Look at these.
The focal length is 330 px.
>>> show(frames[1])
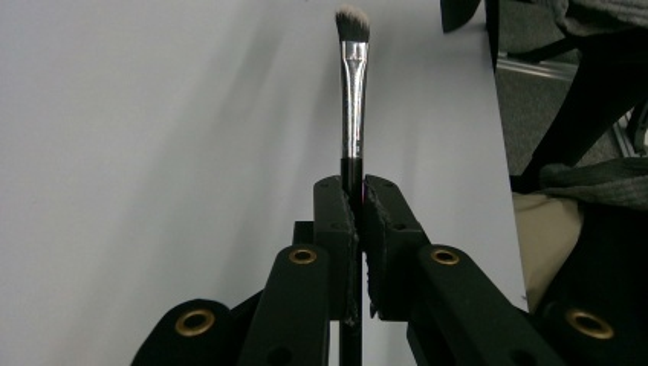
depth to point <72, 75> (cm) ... 26
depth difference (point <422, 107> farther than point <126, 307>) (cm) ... 9
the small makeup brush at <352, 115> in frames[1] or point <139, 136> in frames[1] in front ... small makeup brush at <352, 115> in frames[1]
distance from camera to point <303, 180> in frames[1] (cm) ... 23
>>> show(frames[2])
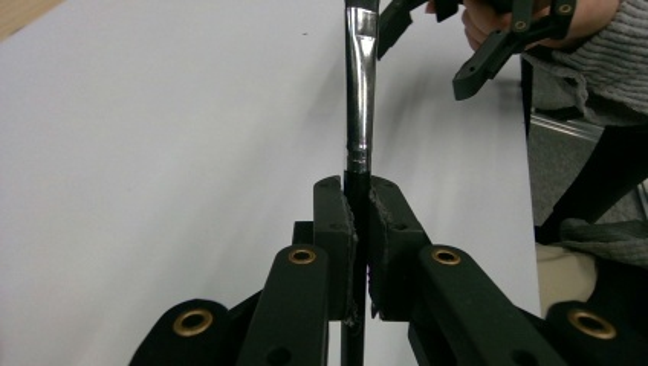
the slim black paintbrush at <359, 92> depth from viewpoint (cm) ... 9
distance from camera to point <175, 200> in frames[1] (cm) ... 21
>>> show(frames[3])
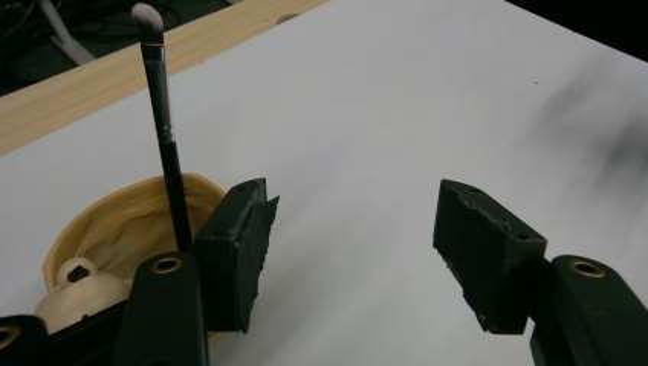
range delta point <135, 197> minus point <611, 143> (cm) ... -16
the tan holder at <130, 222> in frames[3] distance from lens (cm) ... 16
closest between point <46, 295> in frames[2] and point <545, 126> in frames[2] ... point <46, 295> in frames[2]
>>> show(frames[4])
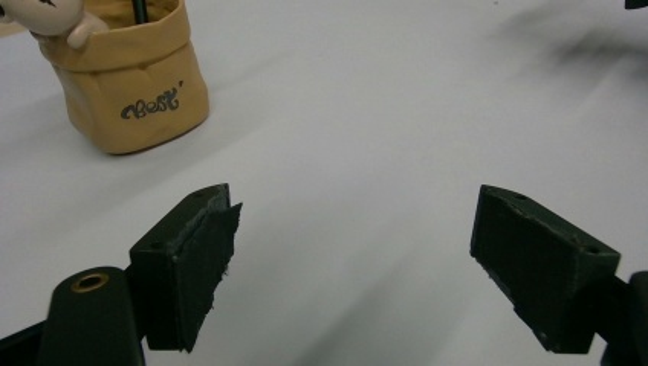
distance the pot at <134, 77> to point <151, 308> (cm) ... 15
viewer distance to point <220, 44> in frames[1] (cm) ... 28
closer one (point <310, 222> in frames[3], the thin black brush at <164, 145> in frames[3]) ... thin black brush at <164, 145> in frames[3]
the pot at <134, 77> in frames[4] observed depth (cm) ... 18
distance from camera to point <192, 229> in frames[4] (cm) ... 7
